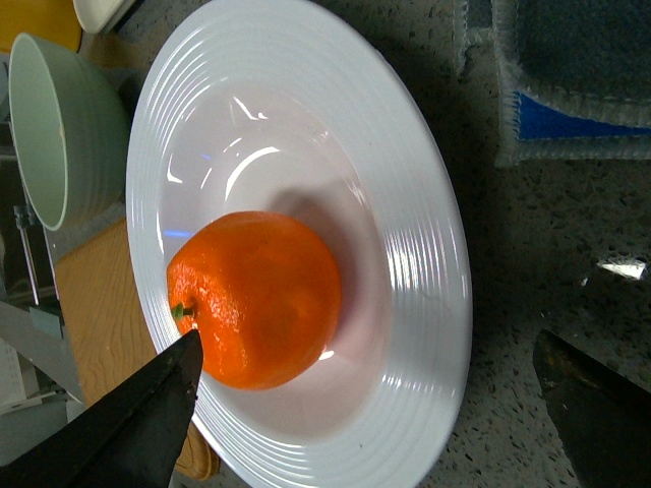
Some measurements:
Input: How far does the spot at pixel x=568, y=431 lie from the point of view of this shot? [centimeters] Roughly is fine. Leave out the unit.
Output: 9
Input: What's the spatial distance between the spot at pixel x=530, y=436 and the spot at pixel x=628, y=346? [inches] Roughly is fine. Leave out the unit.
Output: 2
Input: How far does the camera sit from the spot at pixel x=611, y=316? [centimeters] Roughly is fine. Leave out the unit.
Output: 11
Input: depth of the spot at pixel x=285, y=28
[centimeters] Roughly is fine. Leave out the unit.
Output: 14
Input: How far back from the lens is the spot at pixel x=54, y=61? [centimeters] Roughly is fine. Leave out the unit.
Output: 25
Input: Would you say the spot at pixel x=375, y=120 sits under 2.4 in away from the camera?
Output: no
